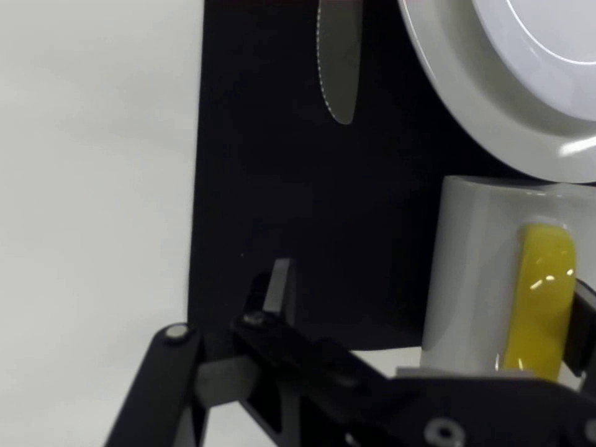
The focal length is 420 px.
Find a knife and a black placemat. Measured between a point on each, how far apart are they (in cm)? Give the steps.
Knife: at (339, 19), depth ≈ 18.9 cm
Black placemat: at (316, 191), depth ≈ 20.3 cm
Offset across the image ≈ 7.6 cm
Depth offset = 20.3 − 18.9 = 1.4 cm
Straight-line distance = √(offset across the image² + depth offset²) = √(7.6² + 1.4²) = 7.7 cm
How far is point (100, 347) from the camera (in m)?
0.185
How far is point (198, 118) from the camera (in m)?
0.179
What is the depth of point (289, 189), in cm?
19.8
